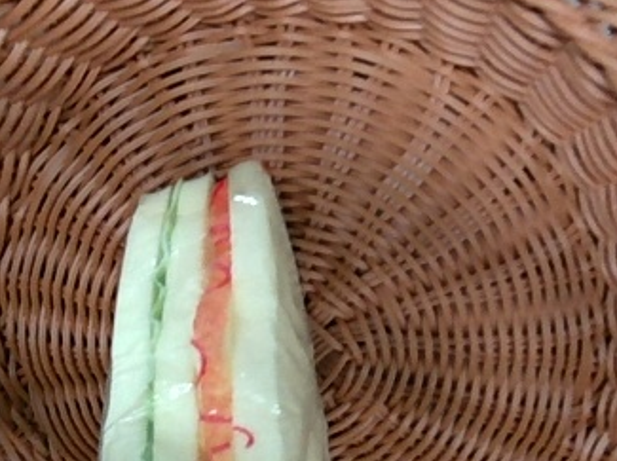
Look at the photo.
- Between the reddish-brown woven basket seen at x=523, y=179 and the sandwich seen at x=207, y=372, what's closest to the camera?
- the sandwich
- Is the spot at x=317, y=207 less than 54cm from the camera?
- yep
- what is distance of the spot at x=412, y=209 to the camera
- 24.6cm
- Roughly how far is the sandwich seen at x=207, y=372 from the reddish-brown woven basket seen at x=523, y=179 in the actual scene?
- 11.8cm
- What distance is the spot at x=426, y=300 from the camera at?
- 25.3cm
